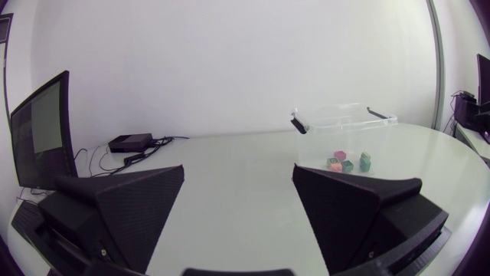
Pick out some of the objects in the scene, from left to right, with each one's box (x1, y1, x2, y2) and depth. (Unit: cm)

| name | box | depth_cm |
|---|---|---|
| black cable | [90, 136, 189, 177] | 79.4 |
| black power adapter box | [108, 133, 152, 153] | 71.5 |
| clear plastic bin | [292, 104, 397, 175] | 31.7 |
| pink block | [329, 163, 342, 172] | 38.4 |
| pink block | [334, 151, 346, 162] | 36.5 |
| green block | [341, 160, 354, 172] | 38.4 |
| green block | [360, 158, 371, 172] | 38.2 |

